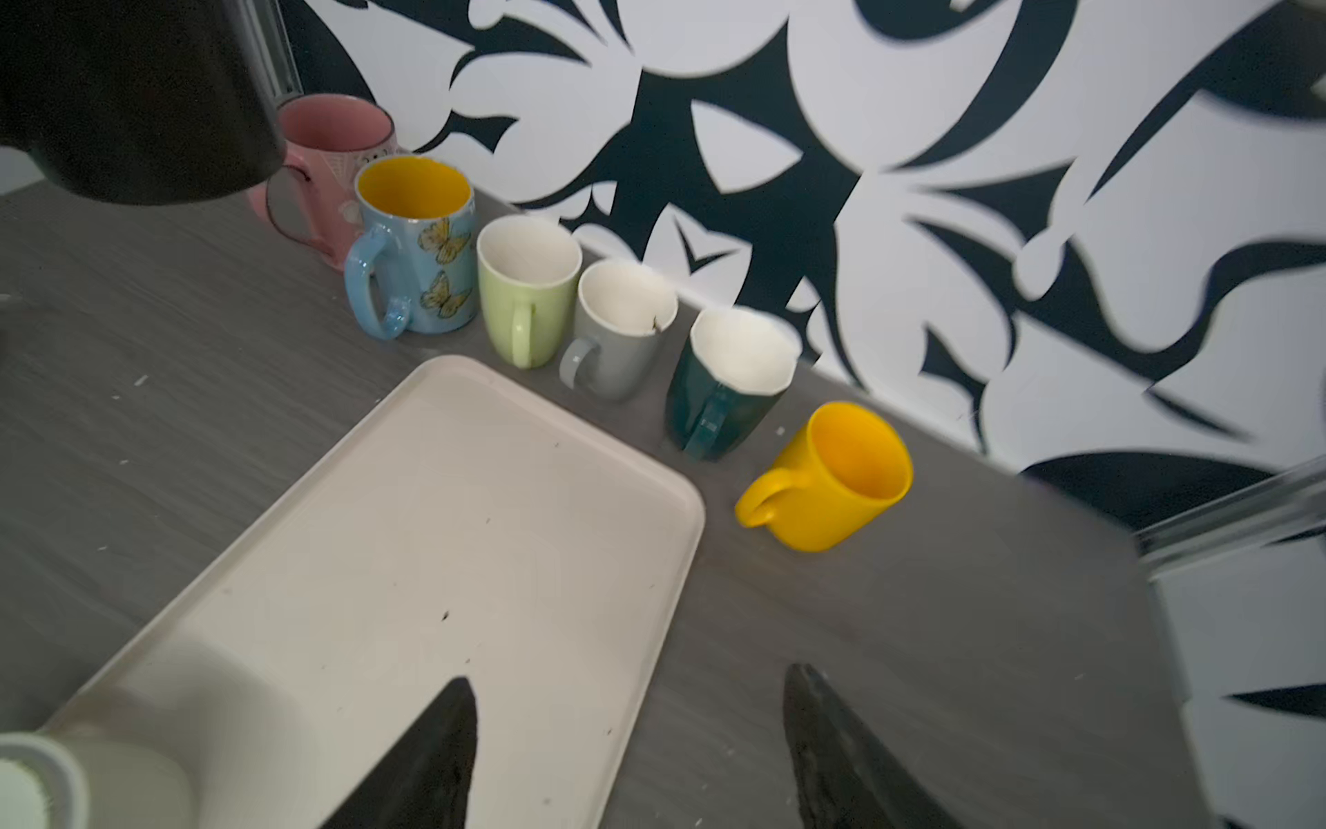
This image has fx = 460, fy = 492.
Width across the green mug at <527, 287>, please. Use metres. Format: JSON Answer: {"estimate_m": 0.076}
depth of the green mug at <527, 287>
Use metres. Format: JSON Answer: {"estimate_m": 0.347}
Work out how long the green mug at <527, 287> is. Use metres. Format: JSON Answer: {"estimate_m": 0.129}
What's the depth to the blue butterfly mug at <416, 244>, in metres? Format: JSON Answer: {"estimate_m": 0.353}
